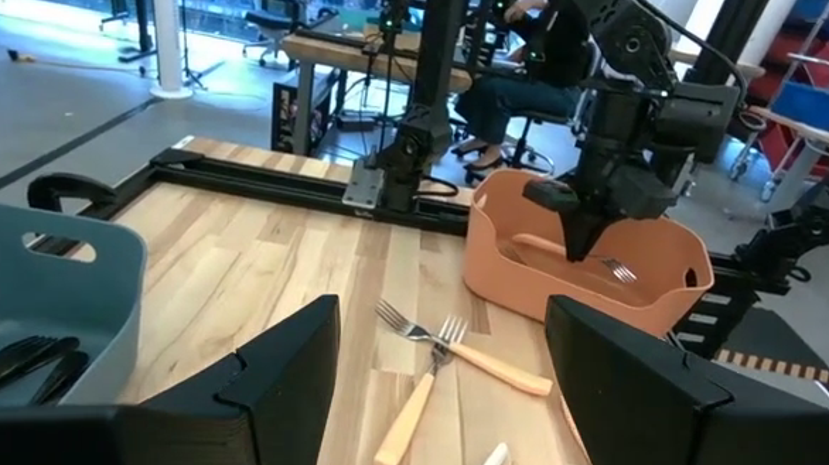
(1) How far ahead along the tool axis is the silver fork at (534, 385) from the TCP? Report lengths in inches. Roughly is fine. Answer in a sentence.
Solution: The along-axis distance from the fingertips to the silver fork at (534, 385) works out to 11 inches.
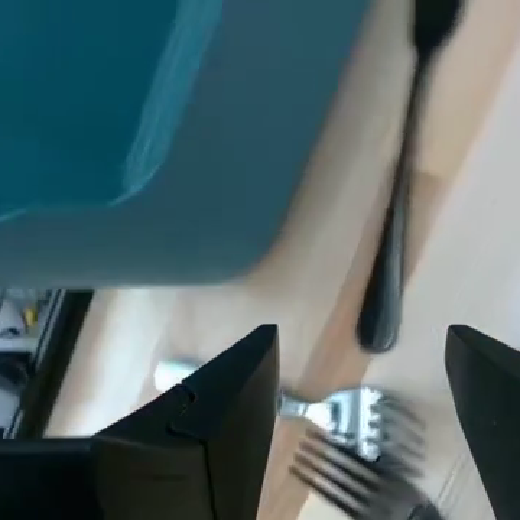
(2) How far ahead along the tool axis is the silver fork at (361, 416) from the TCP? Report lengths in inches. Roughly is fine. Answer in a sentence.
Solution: The along-axis distance from the fingertips to the silver fork at (361, 416) works out to 2 inches.
